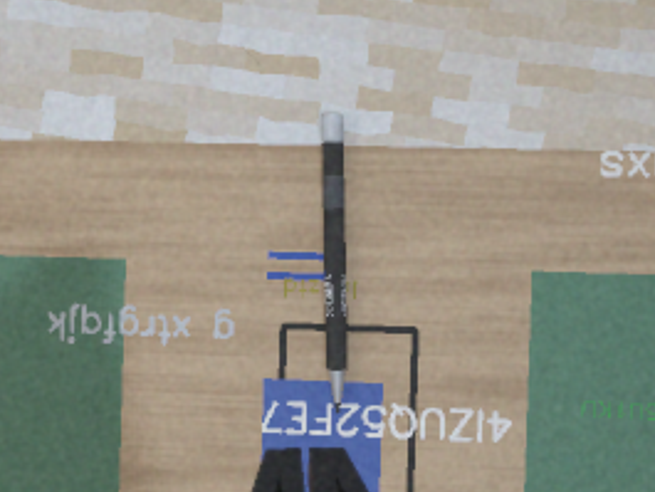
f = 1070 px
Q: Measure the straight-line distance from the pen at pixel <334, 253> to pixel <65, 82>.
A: 13.1 centimetres
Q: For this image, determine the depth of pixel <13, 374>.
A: 43.2 centimetres
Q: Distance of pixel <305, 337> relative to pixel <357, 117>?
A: 9.1 centimetres
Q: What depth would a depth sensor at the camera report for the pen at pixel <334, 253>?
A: 42.4 centimetres
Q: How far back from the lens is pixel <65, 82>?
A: 43.6 centimetres
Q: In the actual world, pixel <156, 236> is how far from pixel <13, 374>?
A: 8.3 centimetres
